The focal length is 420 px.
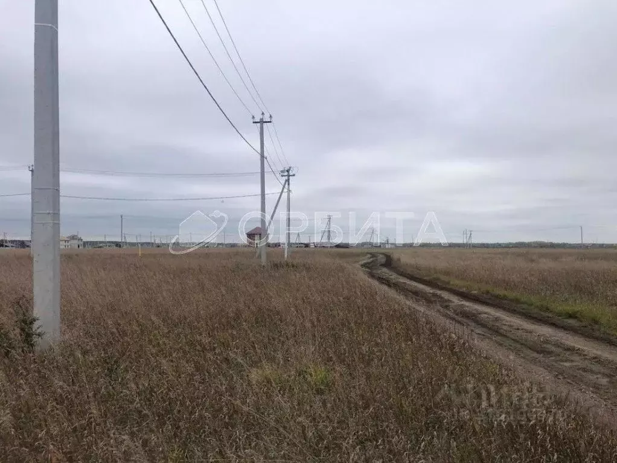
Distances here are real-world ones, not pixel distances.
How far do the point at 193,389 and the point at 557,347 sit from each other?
6.25 metres

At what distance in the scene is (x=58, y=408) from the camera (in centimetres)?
343

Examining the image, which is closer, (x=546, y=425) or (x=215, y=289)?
(x=546, y=425)

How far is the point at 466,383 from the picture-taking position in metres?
4.03

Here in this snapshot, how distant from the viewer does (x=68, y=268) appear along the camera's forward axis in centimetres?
1484

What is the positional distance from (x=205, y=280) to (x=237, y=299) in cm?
311

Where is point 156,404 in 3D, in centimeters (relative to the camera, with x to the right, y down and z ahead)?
(-133, 150, 362)

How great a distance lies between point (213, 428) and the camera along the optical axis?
3.26 m

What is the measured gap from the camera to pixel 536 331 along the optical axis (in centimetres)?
844

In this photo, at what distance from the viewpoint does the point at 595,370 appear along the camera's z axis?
5715 mm

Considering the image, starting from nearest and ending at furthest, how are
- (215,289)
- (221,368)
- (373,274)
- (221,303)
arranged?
(221,368)
(221,303)
(215,289)
(373,274)

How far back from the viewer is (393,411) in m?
3.45

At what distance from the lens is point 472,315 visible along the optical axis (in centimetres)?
1032

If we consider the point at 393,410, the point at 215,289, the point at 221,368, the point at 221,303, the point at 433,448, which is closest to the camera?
the point at 433,448

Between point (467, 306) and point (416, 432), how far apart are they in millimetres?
9409

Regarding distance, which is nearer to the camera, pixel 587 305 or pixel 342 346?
pixel 342 346

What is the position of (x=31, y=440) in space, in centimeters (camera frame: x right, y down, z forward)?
(-204, 154, 306)

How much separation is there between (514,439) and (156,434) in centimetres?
262

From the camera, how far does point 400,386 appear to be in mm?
3887

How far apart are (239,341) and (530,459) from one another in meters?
3.54

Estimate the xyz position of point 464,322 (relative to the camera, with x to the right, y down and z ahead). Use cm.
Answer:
(350, 203, 933)

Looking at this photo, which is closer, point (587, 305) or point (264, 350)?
point (264, 350)

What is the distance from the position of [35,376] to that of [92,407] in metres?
1.15
